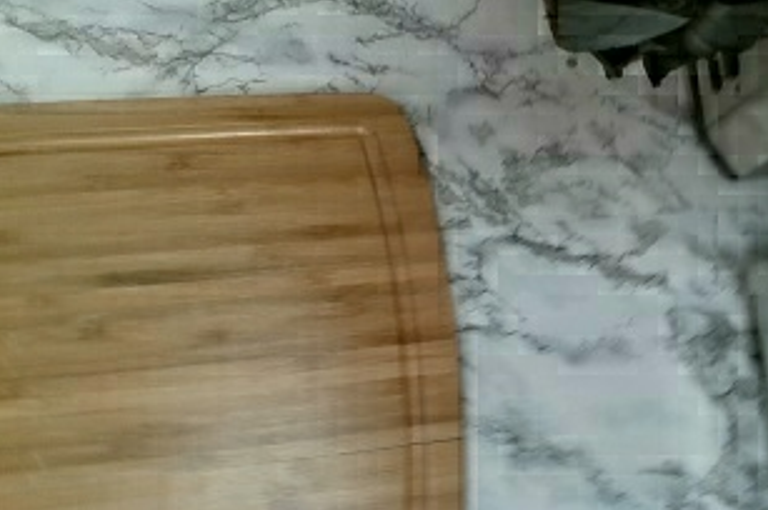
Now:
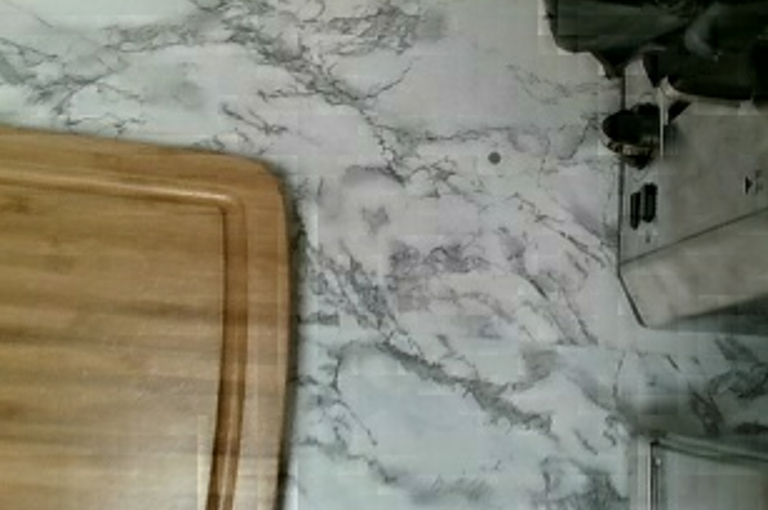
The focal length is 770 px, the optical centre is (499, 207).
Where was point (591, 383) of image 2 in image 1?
[694, 241]
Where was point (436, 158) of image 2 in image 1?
[521, 72]
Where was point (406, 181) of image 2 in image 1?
[500, 95]
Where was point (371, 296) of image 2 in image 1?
[493, 198]
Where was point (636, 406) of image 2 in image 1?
[737, 252]
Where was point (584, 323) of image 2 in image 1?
[677, 192]
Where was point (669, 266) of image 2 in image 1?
[765, 104]
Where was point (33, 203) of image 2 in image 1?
[194, 159]
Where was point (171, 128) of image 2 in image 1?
[289, 82]
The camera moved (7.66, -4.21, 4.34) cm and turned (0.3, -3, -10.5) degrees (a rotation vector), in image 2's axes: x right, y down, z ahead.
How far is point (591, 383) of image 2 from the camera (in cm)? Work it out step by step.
Match in image 1: (694, 241)
Lens distortion: small
With the camera's turn undone = (694, 241) rotated by (-0.3, 3, 10.5) degrees = (727, 285)
Disparity in x = 727 - 591 = 136 px
Pixels from centre = 727 - 499 = 228 px
Depth = (focal length * move right - pixels from centre * move ahead) / disparity = (770 * 7.66 - 228 * 4.34) / 136 = (5898.2 - 989.52) / 136 = 4908.68 / 136 = 36.1 cm
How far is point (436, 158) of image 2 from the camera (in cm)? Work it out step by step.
Match in image 1: (521, 72)
Lens distortion: small
With the camera's turn undone = (521, 72) rotated by (-0.3, 3, 10.5) degrees = (585, 86)
Disparity in x = 585 - 436 = 149 px
Pixels from centre = 585 - 499 = 86 px
Depth = (focal length * move right - pixels from centre * move ahead) / disparity = (770 * 7.66 - 86 * 4.34) / 149 = (5898.2 - 373.24) / 149 = 5524.96 / 149 = 37.1 cm
